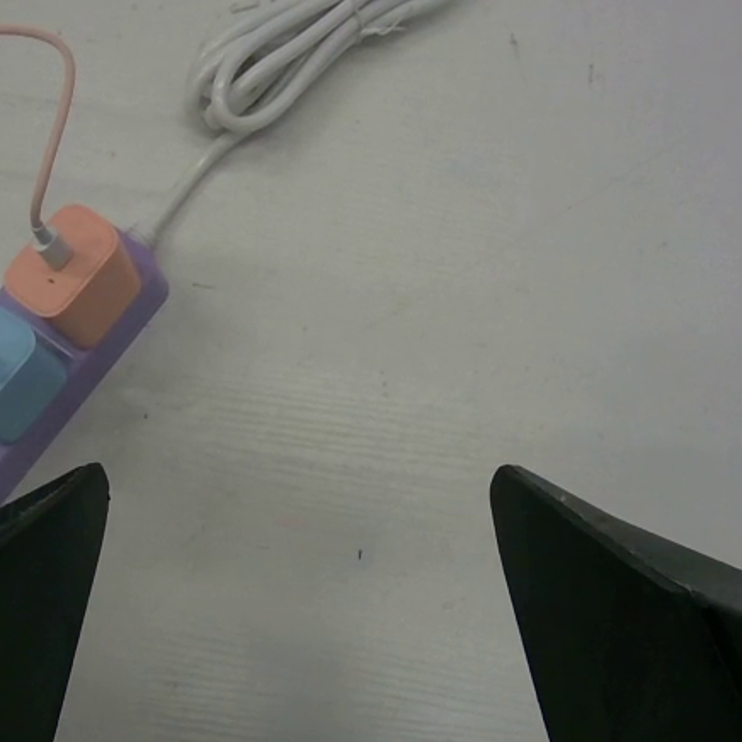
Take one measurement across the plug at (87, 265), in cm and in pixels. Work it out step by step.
True size ≈ 4.1 cm
Endpoints: (43, 317), (117, 230)
Apparent size = √((117 − 43)² + (317 − 230)²) = 114 px
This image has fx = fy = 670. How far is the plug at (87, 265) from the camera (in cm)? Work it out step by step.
Distance from the camera = focal length × true size / apparent size = 670 × 4.1 / 114 = 24.1 cm
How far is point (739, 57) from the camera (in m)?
0.342
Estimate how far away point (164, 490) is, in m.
0.294
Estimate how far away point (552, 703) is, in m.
0.116
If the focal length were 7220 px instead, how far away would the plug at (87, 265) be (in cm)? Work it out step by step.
Distance from the camera = focal length × true size / apparent size = 7220 × 4.1 / 114 = 259.7 cm
